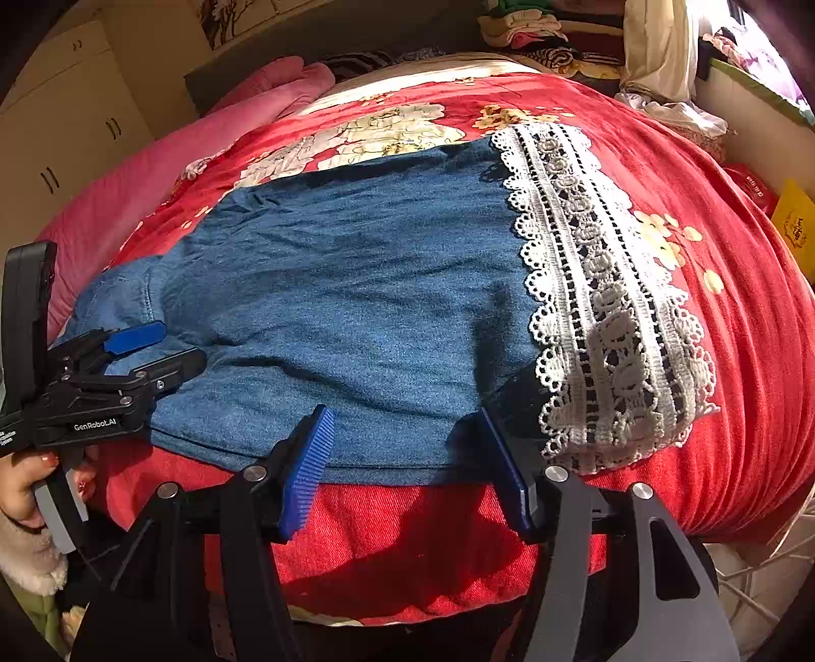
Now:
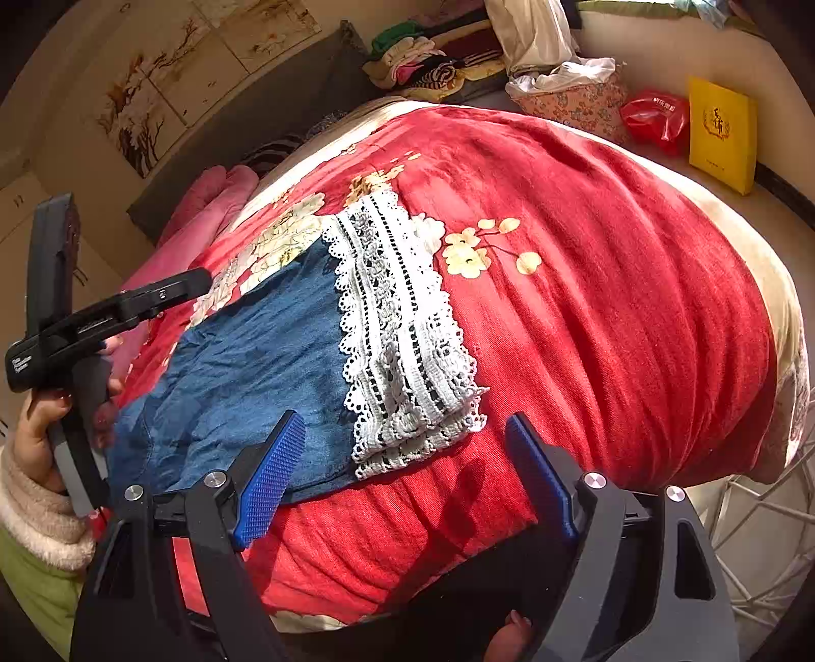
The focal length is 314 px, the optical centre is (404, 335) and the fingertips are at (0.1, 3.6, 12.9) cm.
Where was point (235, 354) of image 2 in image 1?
[315, 234]
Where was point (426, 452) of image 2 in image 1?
[627, 462]
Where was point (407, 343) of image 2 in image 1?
[647, 325]
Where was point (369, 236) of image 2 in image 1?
[560, 166]
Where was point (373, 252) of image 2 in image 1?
[571, 185]
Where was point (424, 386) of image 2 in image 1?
[668, 388]
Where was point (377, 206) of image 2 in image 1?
[570, 140]
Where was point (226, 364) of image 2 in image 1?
[295, 243]
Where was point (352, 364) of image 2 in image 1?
[545, 318]
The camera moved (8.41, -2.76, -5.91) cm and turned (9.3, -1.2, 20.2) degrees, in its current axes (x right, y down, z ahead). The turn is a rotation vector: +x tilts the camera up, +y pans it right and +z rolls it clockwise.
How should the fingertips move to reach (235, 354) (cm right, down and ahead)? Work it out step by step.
In image 1: (315, 234)
Lens distortion: too large to triangulate
Depth ~ 24.4 cm
Right of the camera ~ -14.7 cm
Down from the camera ~ 1.7 cm
From the fingertips = (right, down, depth) - fingertips = (-14.7, 1.7, 24.4) - (0.1, 3.6, 12.9) = (-14.8, -1.9, 11.5) cm
Would closing now pinch that exact spot? no
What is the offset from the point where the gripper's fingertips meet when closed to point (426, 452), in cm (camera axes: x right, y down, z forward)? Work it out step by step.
In image 1: (627, 462)
Lens distortion: too large to triangulate
Depth ~ 13.2 cm
Right of the camera ~ 1.0 cm
Down from the camera ~ 5.2 cm
From the fingertips = (right, down, depth) - fingertips = (1.0, 5.2, 13.2) - (0.1, 3.6, 12.9) = (0.9, 1.6, 0.3) cm
Would closing now pinch that exact spot? maybe
